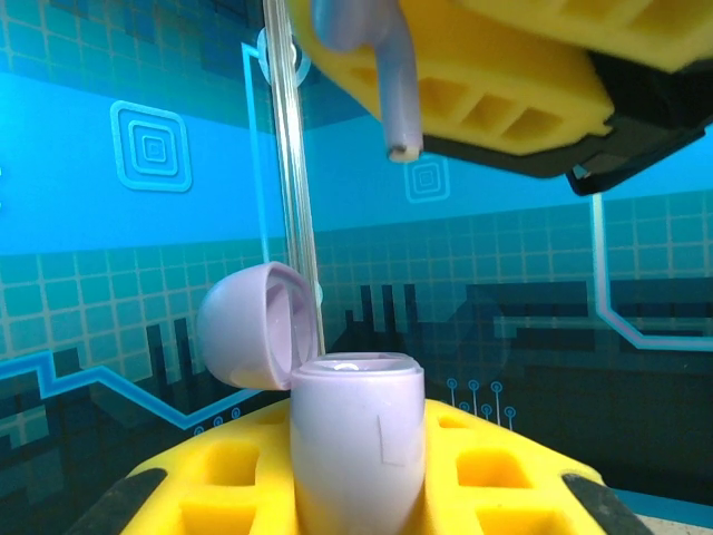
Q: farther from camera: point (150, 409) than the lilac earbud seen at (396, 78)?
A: Yep.
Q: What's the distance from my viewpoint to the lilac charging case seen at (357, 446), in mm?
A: Close to 54mm.
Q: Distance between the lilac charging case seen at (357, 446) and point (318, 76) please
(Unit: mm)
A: Around 825mm.
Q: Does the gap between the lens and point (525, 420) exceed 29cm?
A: Yep.
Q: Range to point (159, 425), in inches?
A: It's about 22.8in away.
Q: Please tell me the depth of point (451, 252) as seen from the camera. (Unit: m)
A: 0.703m or so.
